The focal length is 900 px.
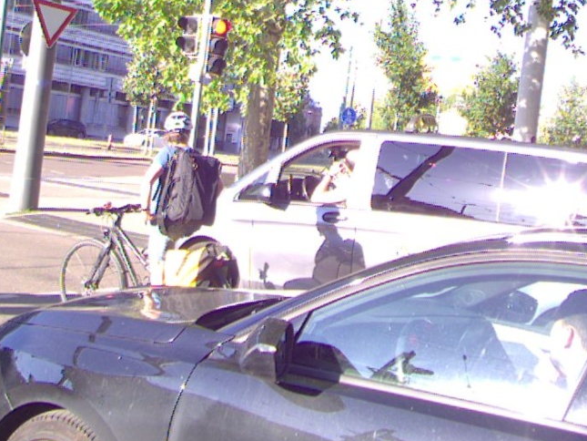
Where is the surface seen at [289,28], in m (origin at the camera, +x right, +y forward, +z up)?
(-0.05, 16.78, 3.49)

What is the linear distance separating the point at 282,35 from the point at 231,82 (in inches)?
49.5

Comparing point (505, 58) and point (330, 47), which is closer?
point (330, 47)

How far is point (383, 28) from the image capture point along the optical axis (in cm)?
3805

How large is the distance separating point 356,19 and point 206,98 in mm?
2962

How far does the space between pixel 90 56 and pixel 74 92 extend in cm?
343

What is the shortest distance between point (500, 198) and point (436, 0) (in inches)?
570

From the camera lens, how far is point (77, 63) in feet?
254

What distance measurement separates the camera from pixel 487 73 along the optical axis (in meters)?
43.8

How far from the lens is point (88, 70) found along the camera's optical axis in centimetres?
7874

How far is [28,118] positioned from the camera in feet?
246

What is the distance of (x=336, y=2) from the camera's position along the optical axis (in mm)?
15922

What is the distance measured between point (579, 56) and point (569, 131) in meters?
35.6

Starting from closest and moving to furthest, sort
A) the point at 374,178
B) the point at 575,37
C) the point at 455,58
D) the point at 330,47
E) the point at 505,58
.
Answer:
the point at 374,178
the point at 330,47
the point at 575,37
the point at 505,58
the point at 455,58

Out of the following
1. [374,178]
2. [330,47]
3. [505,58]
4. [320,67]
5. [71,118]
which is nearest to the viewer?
[374,178]

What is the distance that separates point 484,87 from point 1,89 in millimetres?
23593

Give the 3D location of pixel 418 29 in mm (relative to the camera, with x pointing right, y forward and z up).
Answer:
(5352, 37946, 7869)

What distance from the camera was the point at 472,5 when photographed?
17.4 meters

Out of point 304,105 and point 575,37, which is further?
point 304,105

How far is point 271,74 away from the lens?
51.5 ft

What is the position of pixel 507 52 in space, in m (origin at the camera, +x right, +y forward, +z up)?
(10.87, 44.85, 8.19)

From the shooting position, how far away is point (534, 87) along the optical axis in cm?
3010

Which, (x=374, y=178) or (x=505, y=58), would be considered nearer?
(x=374, y=178)
